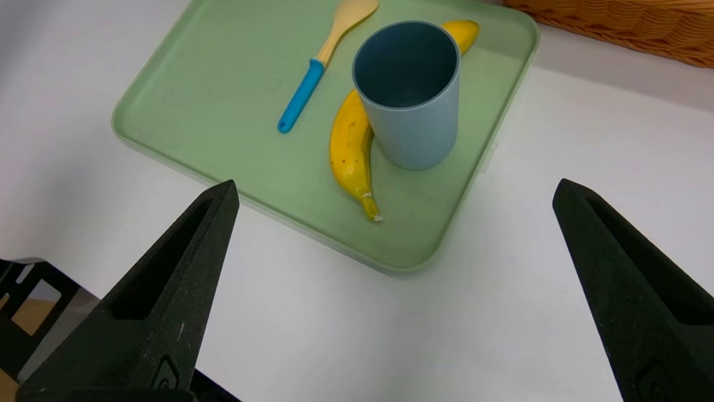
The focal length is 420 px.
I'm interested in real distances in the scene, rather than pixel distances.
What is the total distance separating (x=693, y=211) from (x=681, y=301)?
29.2cm

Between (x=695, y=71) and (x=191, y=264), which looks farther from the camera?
(x=695, y=71)

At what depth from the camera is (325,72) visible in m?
0.417

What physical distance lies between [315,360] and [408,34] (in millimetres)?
252

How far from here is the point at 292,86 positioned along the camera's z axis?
420mm

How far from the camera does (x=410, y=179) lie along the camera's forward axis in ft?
1.166

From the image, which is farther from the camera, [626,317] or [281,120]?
[281,120]

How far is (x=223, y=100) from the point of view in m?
0.434

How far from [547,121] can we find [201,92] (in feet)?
1.128

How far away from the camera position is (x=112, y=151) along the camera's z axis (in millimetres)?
445

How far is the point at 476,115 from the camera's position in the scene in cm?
36.4

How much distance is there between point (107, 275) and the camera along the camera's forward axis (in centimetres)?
39.1

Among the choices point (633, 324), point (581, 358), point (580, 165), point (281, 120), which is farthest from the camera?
point (281, 120)

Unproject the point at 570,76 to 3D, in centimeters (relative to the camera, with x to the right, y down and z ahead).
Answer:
(18.6, -10.8, 36.1)

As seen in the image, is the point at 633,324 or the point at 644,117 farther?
the point at 644,117

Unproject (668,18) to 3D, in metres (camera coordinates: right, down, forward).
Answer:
(0.226, -0.132, 0.301)

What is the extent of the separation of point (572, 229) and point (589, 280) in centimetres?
1.5

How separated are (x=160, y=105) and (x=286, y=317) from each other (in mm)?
278

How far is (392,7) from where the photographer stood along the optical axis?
0.428m

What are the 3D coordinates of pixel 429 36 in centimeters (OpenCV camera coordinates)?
(4.9, -11.3, 28.6)

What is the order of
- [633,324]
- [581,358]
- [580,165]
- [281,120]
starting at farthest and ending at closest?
1. [281,120]
2. [580,165]
3. [581,358]
4. [633,324]

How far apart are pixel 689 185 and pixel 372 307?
0.844 ft

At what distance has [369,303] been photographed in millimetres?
328
